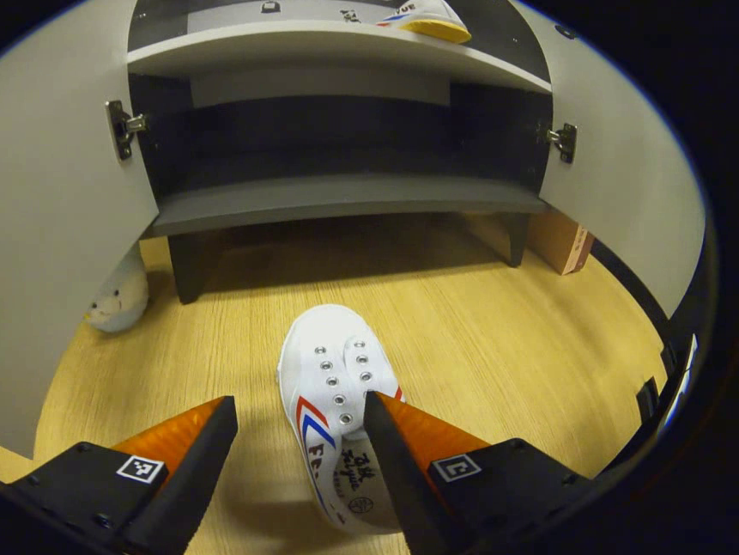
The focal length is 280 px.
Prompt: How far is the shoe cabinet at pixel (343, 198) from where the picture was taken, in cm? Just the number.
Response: 25.2

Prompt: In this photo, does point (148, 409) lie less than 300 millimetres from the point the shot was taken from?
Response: yes

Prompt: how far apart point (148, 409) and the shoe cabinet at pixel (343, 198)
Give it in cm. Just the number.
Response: 29.3

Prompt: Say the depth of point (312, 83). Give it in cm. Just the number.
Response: 34.3

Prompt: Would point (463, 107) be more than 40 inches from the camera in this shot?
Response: no

